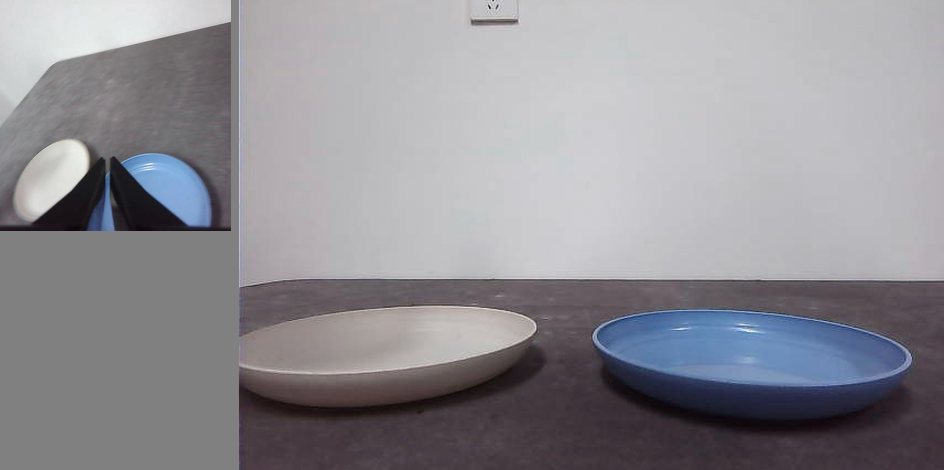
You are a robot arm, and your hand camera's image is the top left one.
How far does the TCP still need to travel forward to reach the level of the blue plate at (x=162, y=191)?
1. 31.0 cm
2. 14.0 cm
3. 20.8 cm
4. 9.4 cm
3
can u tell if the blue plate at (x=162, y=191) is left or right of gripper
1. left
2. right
2
